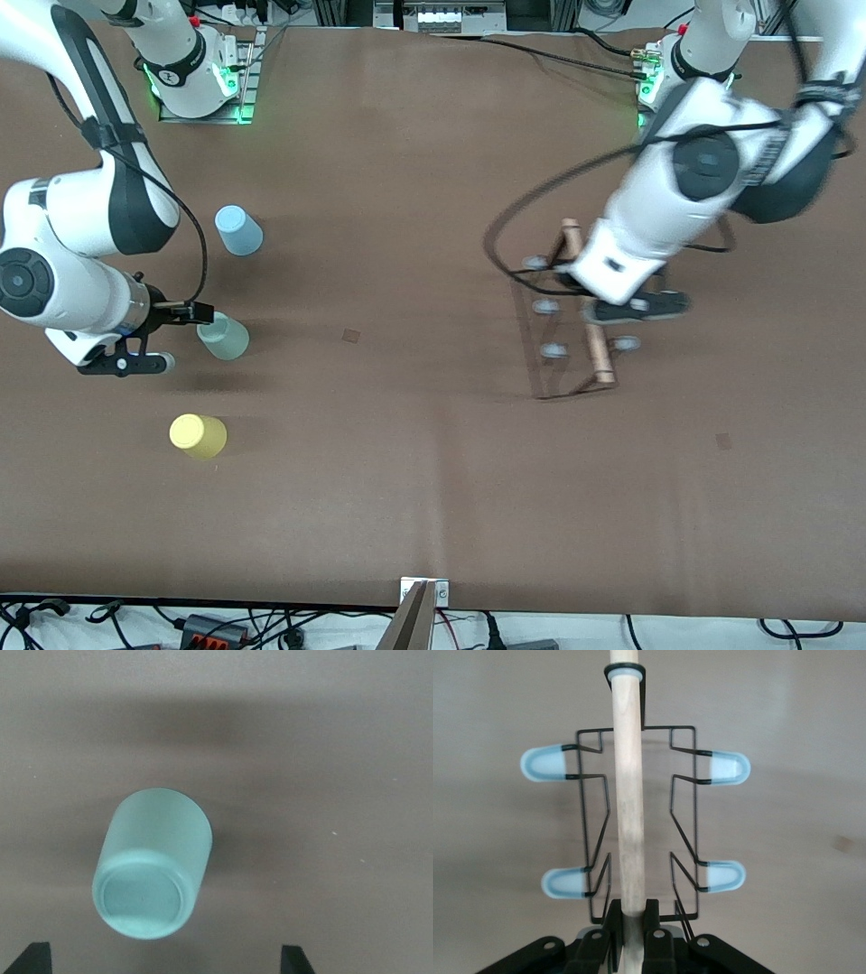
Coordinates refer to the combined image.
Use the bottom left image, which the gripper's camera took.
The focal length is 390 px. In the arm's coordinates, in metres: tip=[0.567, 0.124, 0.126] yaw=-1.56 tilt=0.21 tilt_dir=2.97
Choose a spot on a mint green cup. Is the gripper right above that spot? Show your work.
Mint green cup: pixel (150, 878)
Going straight down, the gripper lands at: (177, 897)
Gap right in the picture ≈ -0.014 m
Gap up in the picture ≈ 0.012 m
Picture right, in the arm's axes = (cos(yaw), sin(yaw)) = (cos(-1.56), sin(-1.56)) = (0.011, -1.000)
Picture up, in the arm's axes = (-sin(yaw), cos(yaw)) = (1.000, 0.011)
Move = gap right × picture right + gap up × picture up = -0.014 × (0.011, -1.000) + 0.012 × (1.000, 0.011) = (0.012, 0.014) m
Goal = tip + move = (0.567, 0.124) + (0.012, 0.014) = (0.579, 0.138) m
Length of the move = √(0.012² + 0.014²) = 0.018 m
Lined up (within 0.02 m)? 0.018 < 0.02, so yes
